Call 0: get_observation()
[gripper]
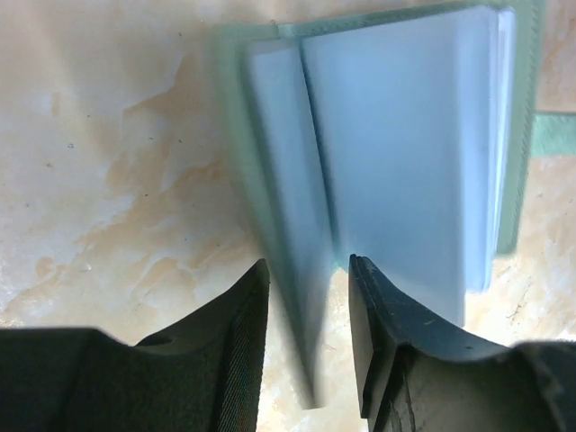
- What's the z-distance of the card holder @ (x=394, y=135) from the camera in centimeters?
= 12.5
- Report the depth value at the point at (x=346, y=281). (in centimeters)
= 18.8
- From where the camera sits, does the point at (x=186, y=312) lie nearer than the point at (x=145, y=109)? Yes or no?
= no
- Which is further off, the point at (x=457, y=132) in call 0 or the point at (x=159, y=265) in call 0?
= point at (x=159, y=265) in call 0
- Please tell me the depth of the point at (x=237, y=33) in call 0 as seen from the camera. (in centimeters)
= 13.2
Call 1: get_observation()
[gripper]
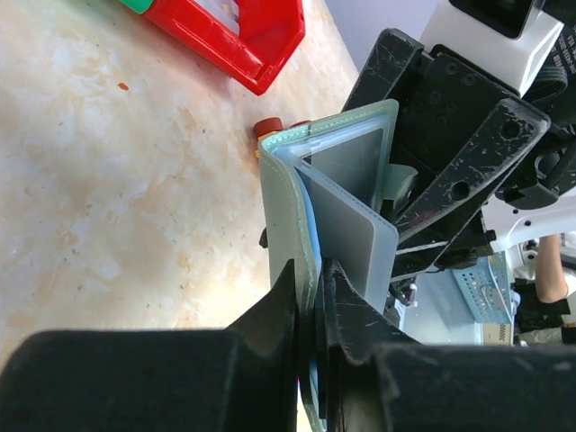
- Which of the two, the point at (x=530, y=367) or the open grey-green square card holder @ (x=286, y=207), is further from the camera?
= open grey-green square card holder @ (x=286, y=207)
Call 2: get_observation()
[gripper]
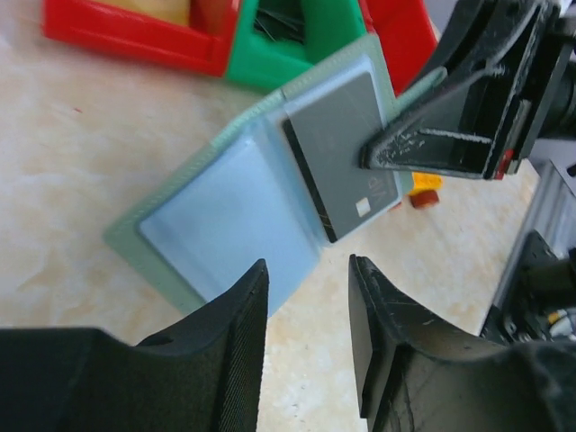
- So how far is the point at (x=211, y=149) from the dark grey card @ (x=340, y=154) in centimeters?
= 7.1
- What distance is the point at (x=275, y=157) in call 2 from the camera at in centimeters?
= 18.9
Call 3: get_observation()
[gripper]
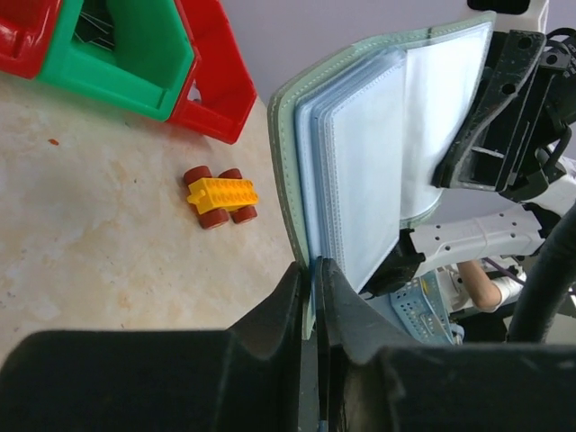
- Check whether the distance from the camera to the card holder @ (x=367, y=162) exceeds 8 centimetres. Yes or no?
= yes
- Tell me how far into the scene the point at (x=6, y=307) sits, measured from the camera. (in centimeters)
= 22.1
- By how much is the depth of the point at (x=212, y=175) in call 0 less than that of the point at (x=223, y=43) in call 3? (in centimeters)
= 35.1
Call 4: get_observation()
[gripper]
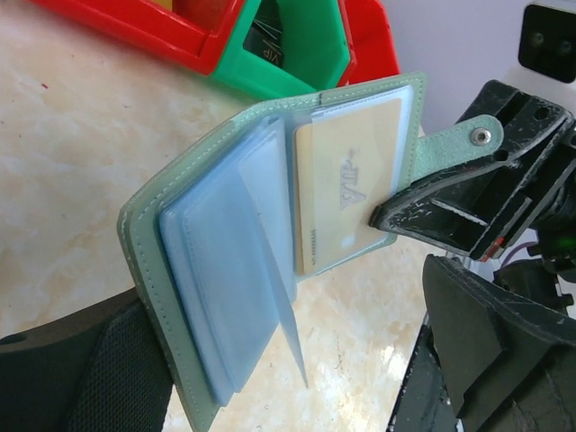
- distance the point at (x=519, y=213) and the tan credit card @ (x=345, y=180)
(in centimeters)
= 12.2
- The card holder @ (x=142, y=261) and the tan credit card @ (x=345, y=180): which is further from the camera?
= tan credit card
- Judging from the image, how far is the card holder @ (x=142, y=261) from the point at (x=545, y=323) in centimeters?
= 9.3
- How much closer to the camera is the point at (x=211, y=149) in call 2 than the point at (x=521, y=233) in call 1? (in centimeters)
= 27.4
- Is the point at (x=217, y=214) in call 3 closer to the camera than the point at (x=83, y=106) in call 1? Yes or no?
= no
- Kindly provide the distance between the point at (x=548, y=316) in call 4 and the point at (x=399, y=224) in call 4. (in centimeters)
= 12.7
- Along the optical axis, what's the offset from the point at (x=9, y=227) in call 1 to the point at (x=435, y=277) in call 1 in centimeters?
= 55.9
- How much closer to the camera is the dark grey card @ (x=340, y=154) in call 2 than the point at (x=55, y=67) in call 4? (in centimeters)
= 3.5
